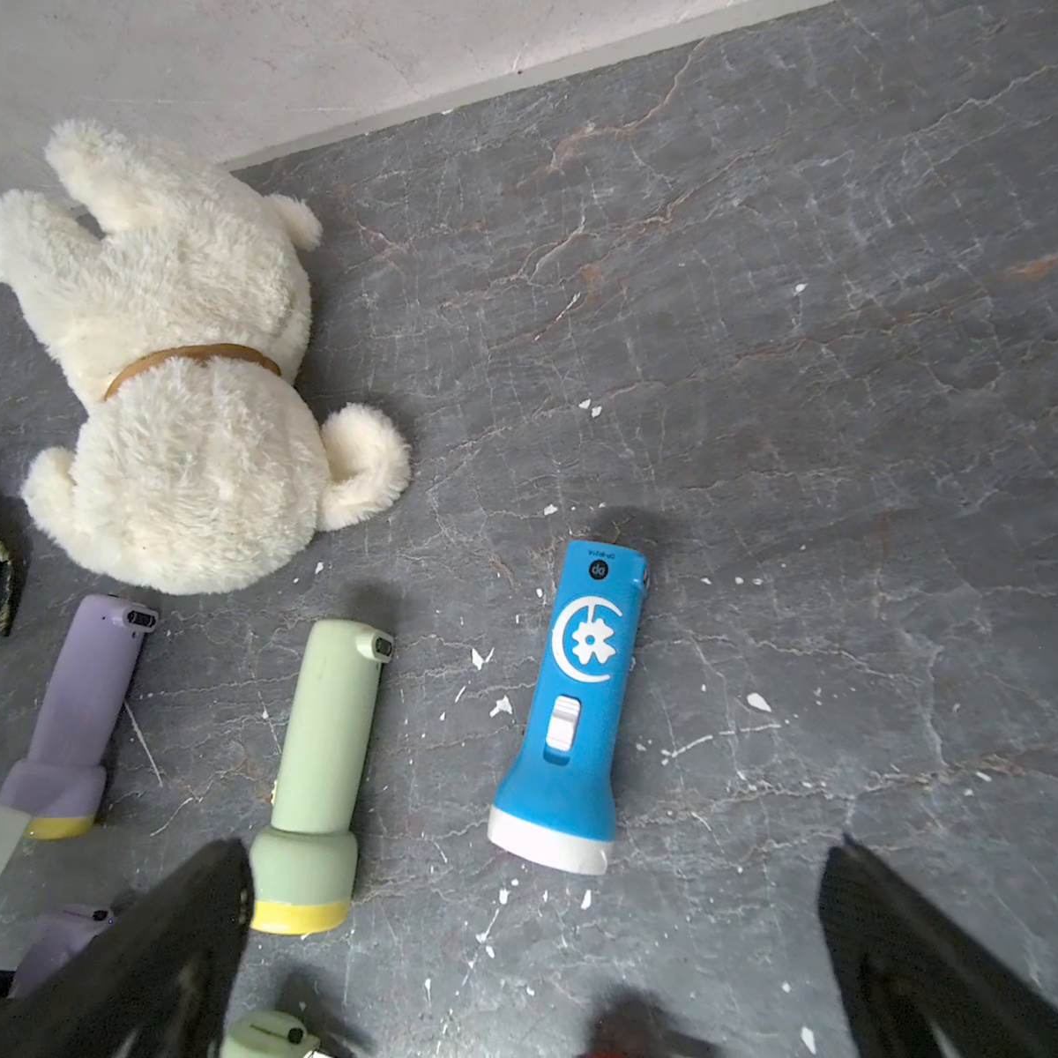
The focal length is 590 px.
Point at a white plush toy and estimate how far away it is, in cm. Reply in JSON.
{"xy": [199, 482], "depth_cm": 26.2}
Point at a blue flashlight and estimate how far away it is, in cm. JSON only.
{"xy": [552, 809], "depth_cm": 21.2}
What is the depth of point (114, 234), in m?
0.30
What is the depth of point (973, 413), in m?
0.23
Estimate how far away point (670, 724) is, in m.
0.24
